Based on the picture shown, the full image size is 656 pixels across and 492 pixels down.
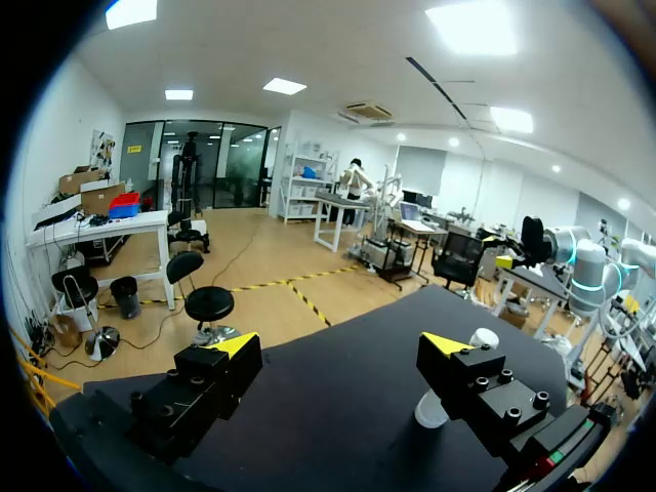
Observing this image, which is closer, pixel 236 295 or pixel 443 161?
pixel 236 295

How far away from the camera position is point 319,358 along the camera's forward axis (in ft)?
1.337

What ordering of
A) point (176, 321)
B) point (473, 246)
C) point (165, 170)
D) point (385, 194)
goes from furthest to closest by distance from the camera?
point (165, 170) → point (385, 194) → point (473, 246) → point (176, 321)

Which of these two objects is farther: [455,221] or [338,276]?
[455,221]

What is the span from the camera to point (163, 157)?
3.119m

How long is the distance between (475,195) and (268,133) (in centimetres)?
444.1

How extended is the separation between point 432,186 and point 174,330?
433.5cm

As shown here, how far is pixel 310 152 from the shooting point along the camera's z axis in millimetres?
3737

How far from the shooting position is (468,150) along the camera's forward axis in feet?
9.329

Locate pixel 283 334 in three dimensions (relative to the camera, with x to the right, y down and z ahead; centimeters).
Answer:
(-36.5, 57.6, 143.3)

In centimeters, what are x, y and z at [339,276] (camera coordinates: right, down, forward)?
(5.2, 25.7, 242.2)

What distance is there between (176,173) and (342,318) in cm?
249.1

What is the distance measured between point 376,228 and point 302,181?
6.660 ft

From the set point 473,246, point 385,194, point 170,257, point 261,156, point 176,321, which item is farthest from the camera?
point 261,156

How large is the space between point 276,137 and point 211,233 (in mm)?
2743

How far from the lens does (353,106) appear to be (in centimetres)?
270.5

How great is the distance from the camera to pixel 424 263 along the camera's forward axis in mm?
3090

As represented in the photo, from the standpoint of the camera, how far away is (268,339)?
1.355 m

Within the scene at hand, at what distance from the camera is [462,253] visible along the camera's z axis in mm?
1738

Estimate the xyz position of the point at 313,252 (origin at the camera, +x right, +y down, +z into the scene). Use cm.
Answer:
(-29.8, -0.7, 294.3)

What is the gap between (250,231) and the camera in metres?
3.358

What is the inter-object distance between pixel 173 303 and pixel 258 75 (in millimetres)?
2811

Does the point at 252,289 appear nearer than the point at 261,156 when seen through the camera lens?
Yes
